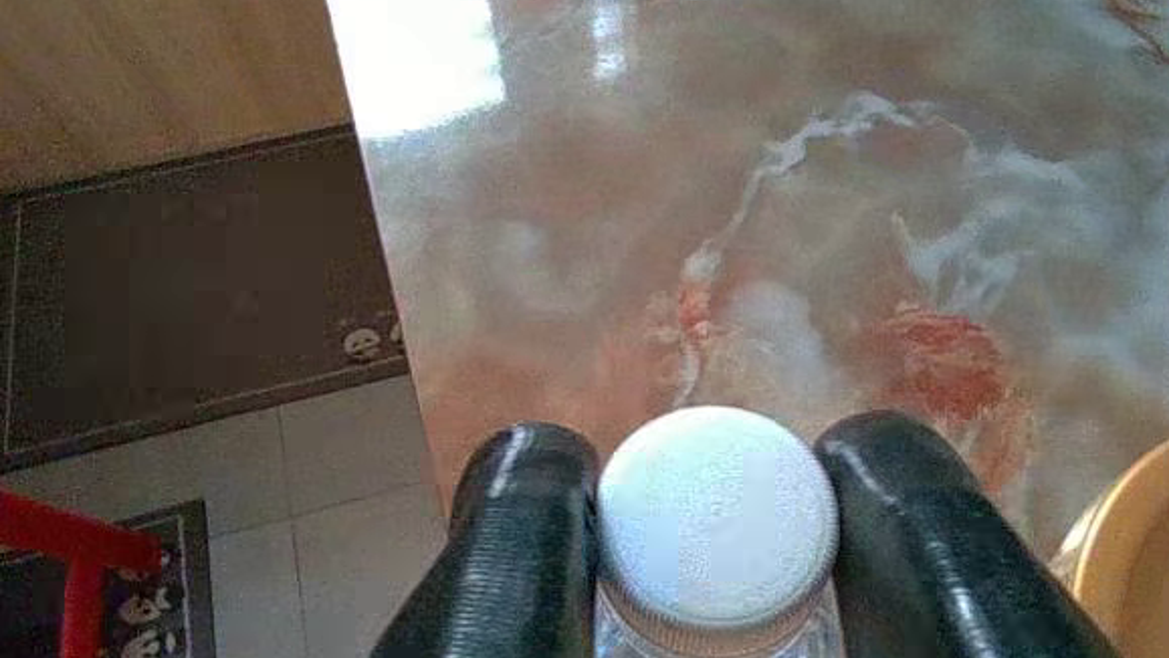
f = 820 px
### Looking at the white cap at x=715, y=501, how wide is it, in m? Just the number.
0.026

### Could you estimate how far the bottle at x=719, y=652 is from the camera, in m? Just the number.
0.093

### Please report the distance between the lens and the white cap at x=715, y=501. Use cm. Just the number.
9.3

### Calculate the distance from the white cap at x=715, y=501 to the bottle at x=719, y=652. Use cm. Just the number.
1.7

